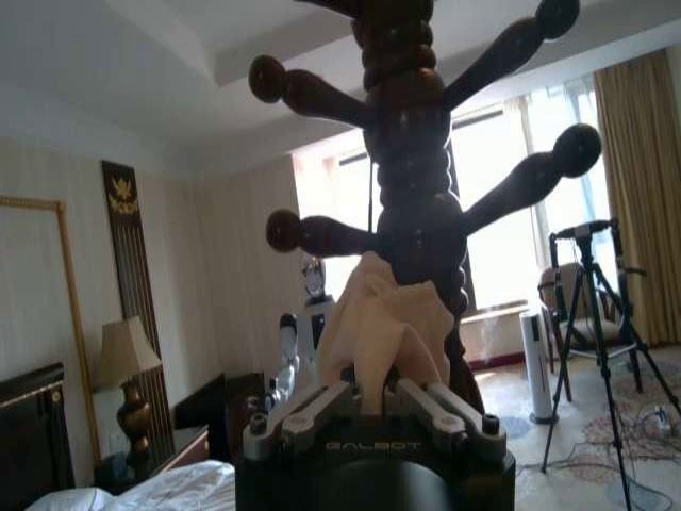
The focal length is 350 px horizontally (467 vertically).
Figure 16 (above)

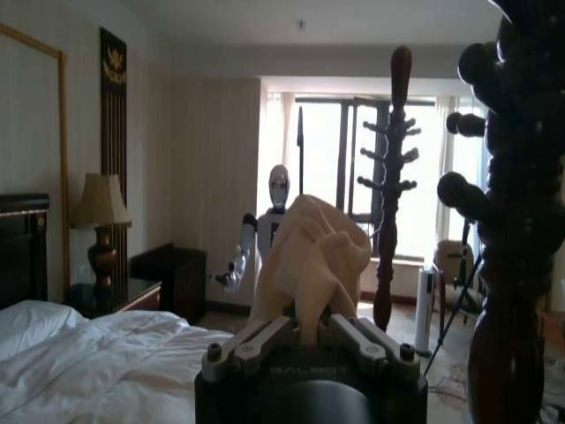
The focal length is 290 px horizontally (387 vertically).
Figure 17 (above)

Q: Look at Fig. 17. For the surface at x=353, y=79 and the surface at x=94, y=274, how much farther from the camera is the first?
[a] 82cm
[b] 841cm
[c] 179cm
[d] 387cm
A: a
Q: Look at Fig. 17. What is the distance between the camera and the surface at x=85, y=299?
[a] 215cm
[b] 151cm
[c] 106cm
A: a
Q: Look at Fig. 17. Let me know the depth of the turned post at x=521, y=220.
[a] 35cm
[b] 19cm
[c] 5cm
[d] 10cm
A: a
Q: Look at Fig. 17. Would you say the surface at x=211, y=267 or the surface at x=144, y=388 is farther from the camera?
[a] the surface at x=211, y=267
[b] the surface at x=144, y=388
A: a
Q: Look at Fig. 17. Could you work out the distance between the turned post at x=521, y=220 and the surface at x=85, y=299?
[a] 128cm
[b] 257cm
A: b
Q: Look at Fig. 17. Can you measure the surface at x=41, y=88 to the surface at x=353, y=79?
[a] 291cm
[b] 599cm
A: a
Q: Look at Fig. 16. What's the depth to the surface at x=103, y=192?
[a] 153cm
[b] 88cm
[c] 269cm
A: c
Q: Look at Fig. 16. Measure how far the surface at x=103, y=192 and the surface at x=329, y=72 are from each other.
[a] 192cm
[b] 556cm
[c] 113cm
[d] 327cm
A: a
